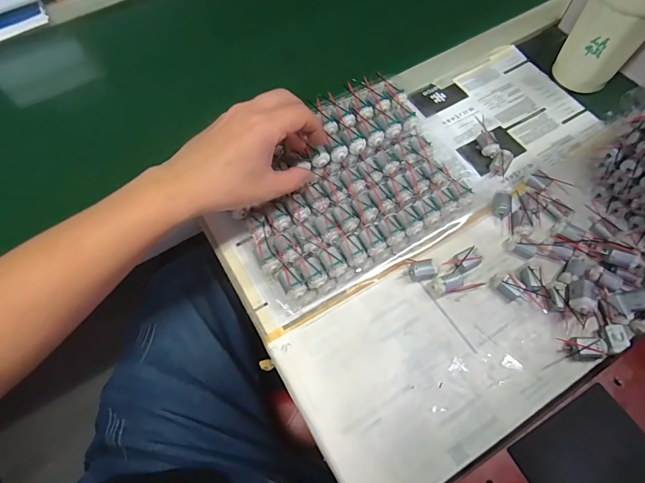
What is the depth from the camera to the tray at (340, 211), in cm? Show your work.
Edges: (235, 244), (417, 116)
Real span across the view ≈ 23.7 cm
Apparent span = √((417 - 235)² + (244 - 116)²) = 223 px
Focal length ≈ 390 px
Depth = focal length · real span / apparent span = 390 · 23.7 / 223 = 41.4 cm
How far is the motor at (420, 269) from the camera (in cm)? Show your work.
Edges: (407, 271), (437, 271)
Real span across the view ≈ 3.0 cm
Apparent span = 437 - 407 = 30 px
Depth = focal length · real span / apparent span = 390 · 3.0 / 30 = 39.0 cm
